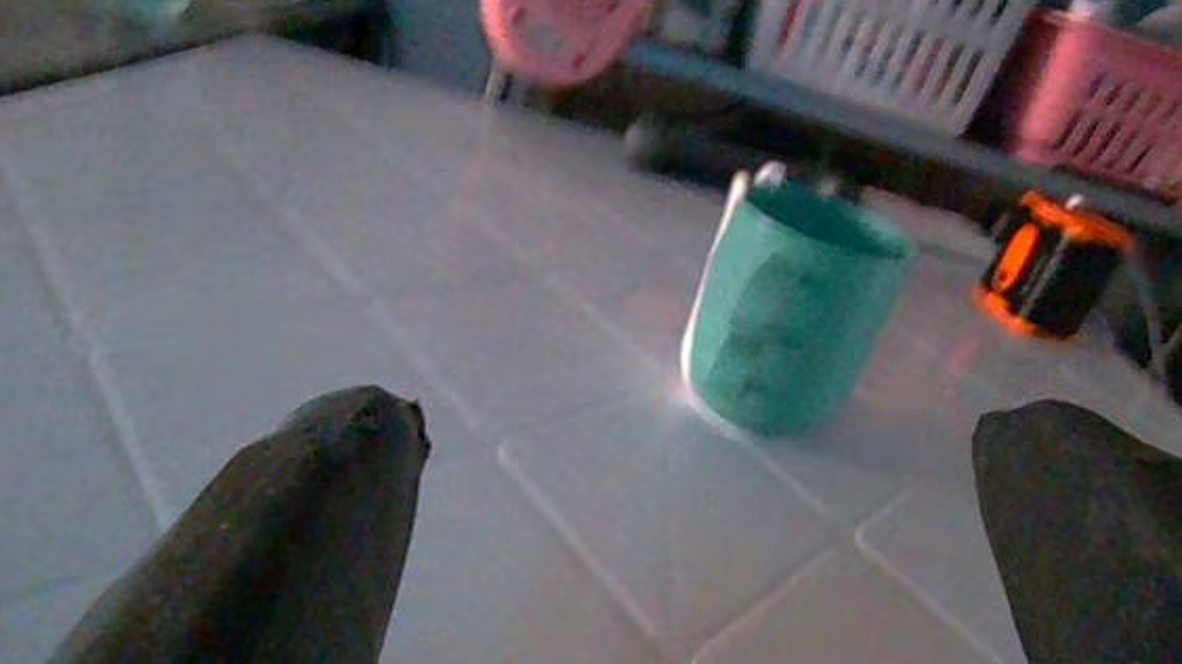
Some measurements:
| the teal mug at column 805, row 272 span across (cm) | 7.5 |
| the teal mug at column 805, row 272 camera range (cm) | 32.2 |
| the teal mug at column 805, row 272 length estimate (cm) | 11.1 |
